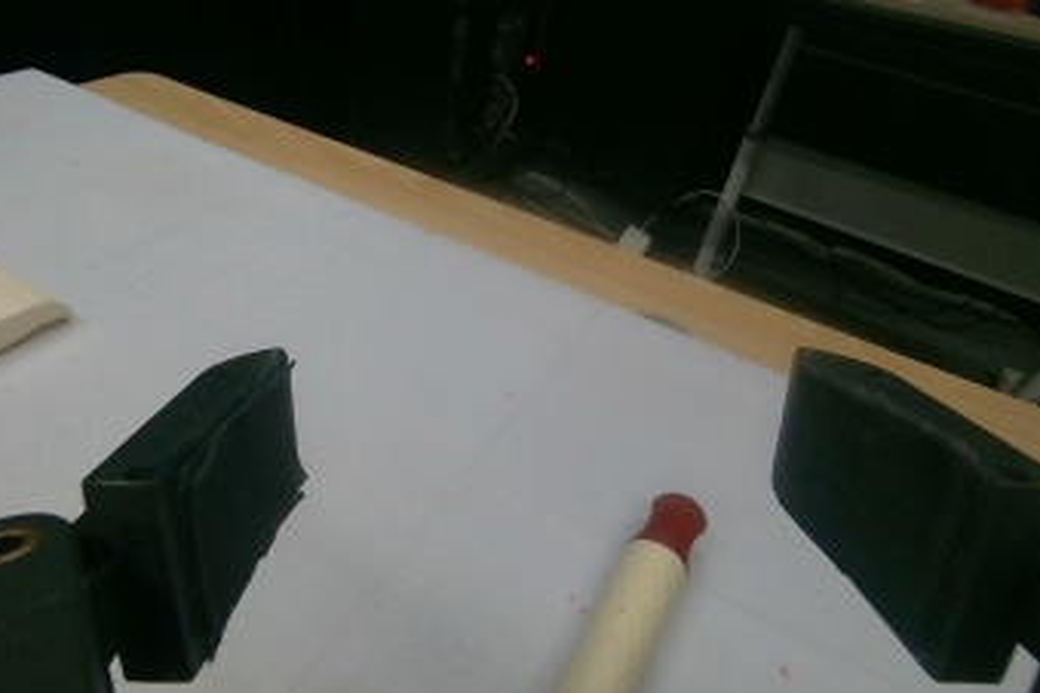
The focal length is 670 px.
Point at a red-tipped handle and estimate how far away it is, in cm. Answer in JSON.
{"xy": [633, 605], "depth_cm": 21.9}
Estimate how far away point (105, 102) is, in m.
0.51
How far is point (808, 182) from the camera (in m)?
1.50
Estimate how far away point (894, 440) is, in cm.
7.6
